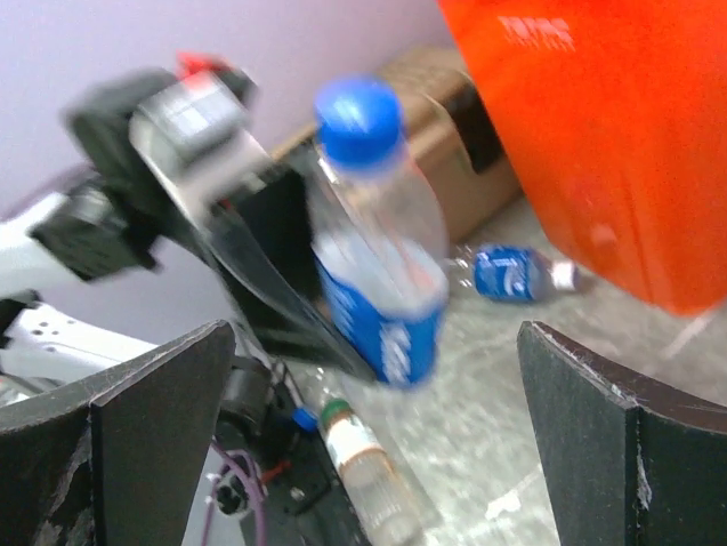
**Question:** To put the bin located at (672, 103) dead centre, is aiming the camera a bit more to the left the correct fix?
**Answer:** No

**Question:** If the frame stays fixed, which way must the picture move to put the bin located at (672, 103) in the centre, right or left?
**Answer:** Left

